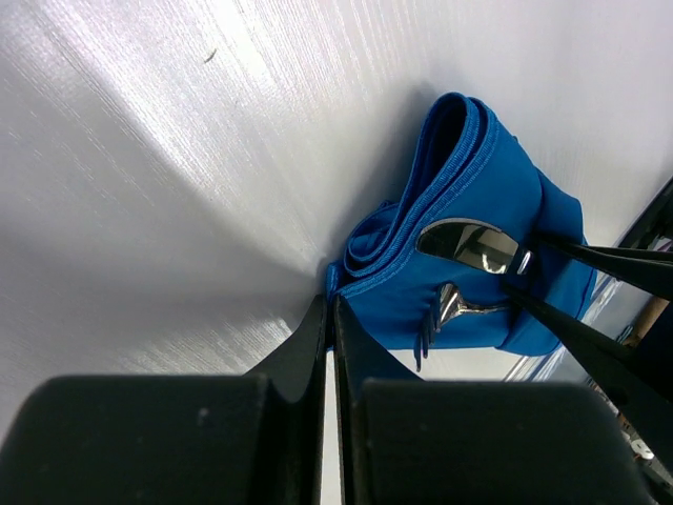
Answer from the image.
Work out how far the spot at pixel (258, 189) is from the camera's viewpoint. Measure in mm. The depth is 113 millimeters.
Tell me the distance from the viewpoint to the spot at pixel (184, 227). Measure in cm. 10.4 centimeters or so.
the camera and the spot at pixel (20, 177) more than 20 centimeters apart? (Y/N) N
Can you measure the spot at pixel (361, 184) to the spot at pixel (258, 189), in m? ~0.039 meters
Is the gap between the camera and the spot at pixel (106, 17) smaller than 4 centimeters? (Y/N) N
